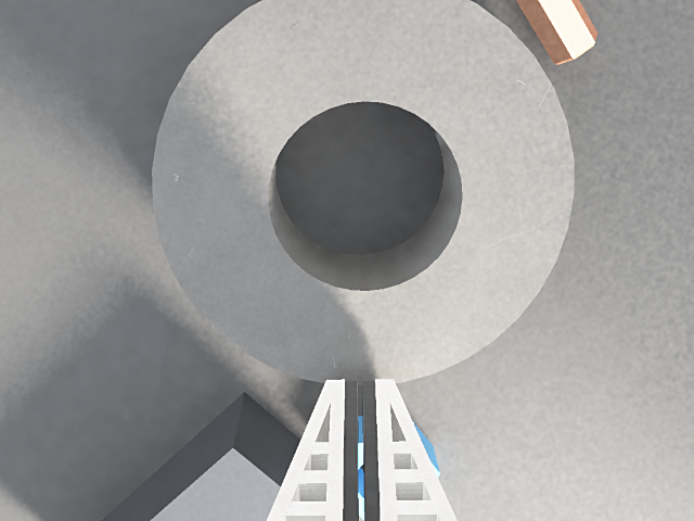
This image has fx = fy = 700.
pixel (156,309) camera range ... 141 millimeters.
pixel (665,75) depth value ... 129 millimeters.
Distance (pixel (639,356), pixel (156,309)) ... 101 millimeters.
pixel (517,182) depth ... 115 millimeters.
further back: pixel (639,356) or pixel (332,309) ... Pixel (639,356).
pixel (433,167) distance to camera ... 133 millimeters.
